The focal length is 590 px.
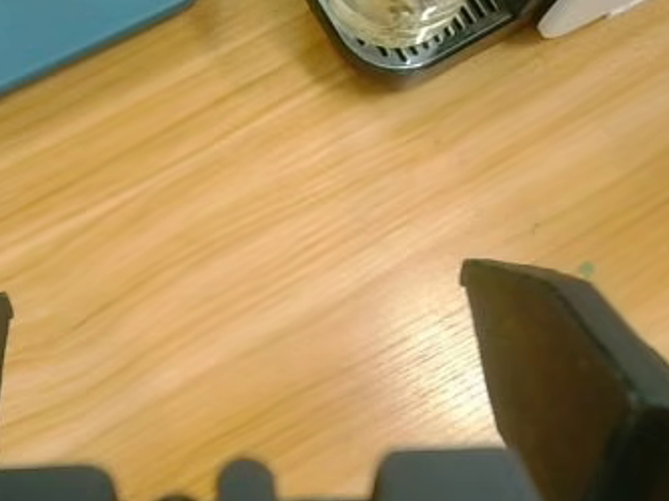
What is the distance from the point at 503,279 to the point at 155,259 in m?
0.19

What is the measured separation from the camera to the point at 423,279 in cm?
29.2

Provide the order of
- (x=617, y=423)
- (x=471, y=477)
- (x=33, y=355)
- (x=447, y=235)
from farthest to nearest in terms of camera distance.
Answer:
(x=447, y=235), (x=33, y=355), (x=617, y=423), (x=471, y=477)

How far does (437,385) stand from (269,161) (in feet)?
0.43

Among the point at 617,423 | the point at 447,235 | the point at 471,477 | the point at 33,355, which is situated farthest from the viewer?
the point at 447,235

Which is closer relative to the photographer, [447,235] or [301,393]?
[301,393]

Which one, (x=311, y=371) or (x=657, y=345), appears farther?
(x=657, y=345)

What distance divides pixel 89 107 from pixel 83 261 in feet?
0.24

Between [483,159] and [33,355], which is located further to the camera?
[483,159]

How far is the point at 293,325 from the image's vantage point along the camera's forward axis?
273mm

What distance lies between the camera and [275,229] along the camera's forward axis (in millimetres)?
283

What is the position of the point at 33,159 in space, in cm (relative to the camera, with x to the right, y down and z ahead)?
(-13.9, -4.4, 26.7)

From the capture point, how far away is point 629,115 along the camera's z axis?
1.097 feet

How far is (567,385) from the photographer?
0.09 meters

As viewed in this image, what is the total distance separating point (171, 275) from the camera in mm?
267

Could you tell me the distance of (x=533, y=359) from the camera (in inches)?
3.94

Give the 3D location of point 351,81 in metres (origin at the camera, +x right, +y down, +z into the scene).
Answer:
(0.007, -0.081, 0.309)

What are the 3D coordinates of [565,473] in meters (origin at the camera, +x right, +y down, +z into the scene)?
(0.033, 0.032, 0.089)

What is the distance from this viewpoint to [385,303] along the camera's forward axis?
0.936 ft

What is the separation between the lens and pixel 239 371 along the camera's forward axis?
10.35 inches

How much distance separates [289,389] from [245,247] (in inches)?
2.72

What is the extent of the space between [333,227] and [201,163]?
0.07 meters

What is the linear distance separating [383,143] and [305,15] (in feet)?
0.24
